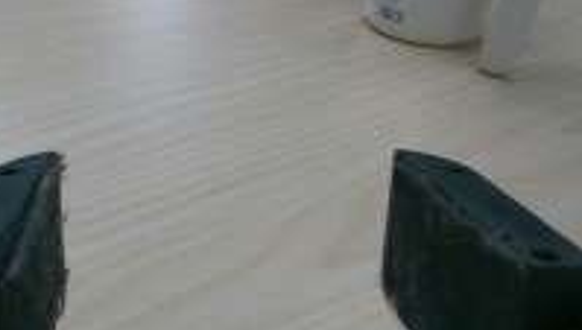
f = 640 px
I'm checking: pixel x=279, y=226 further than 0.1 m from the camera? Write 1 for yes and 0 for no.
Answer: 1
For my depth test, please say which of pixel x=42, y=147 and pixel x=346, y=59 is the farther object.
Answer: pixel x=346, y=59
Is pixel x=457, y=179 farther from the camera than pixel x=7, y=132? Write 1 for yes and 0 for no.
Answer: 0
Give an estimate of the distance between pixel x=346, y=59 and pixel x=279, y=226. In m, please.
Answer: 0.15
